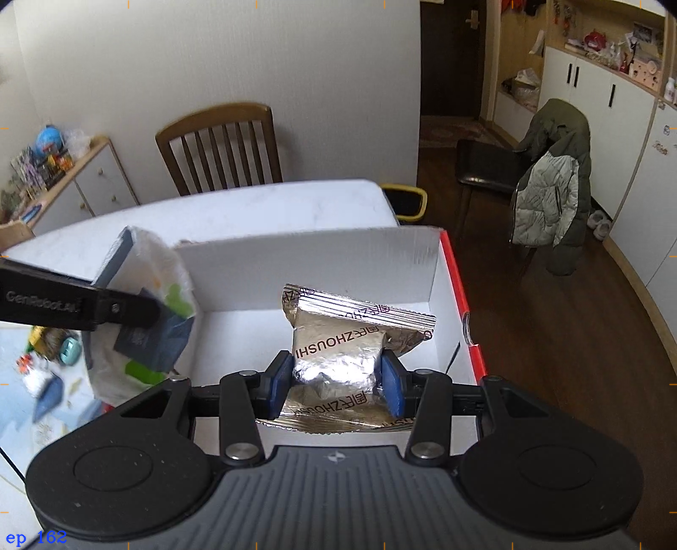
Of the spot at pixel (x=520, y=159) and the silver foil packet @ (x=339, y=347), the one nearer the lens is the silver foil packet @ (x=339, y=347).
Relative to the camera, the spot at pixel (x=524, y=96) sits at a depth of 1.83 m.
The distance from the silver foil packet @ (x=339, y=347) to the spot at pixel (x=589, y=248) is 1.91 m.
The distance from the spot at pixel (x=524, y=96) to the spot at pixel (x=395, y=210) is 1.76 m.
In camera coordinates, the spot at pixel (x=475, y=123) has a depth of 2.47 m.
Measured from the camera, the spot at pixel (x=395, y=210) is 1.28 m away.
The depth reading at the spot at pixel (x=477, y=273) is 1.35 m.
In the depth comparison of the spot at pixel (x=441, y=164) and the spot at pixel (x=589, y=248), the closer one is the spot at pixel (x=589, y=248).
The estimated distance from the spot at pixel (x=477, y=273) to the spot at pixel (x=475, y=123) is 1.93 m.
